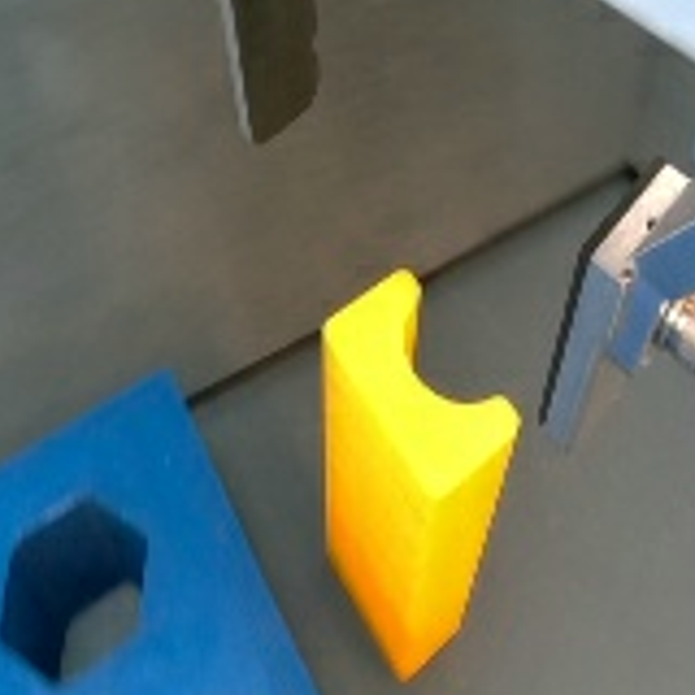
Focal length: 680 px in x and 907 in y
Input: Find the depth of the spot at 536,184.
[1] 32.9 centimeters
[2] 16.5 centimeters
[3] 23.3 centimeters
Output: 1
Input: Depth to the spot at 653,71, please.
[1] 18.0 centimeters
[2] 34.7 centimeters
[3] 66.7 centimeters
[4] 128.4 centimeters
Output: 2
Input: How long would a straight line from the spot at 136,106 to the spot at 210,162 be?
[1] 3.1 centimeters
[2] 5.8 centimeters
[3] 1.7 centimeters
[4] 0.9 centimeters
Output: 1
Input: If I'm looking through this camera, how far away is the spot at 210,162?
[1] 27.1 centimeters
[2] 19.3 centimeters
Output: 1
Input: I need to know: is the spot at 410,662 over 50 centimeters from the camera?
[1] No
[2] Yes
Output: 1
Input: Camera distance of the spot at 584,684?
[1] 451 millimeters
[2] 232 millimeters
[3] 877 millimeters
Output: 2
